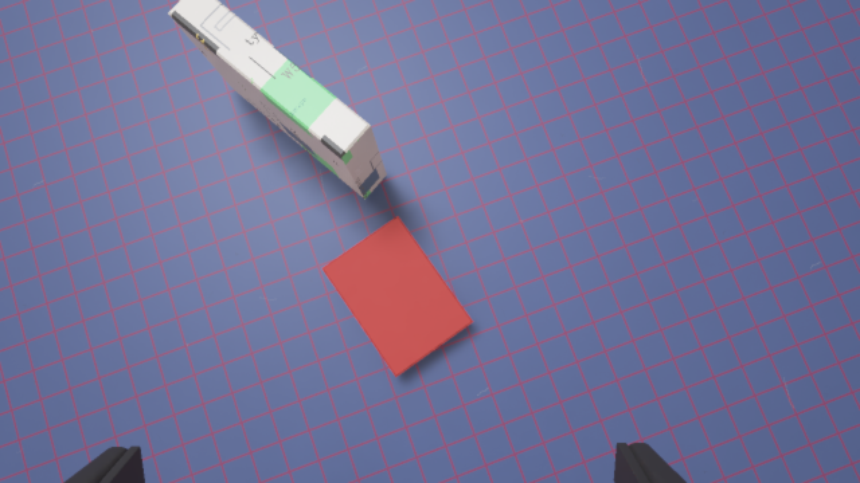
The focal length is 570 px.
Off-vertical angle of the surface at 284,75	90°
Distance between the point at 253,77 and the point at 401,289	4 inches
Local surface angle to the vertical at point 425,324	90°
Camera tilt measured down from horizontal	82°
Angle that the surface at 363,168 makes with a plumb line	0°
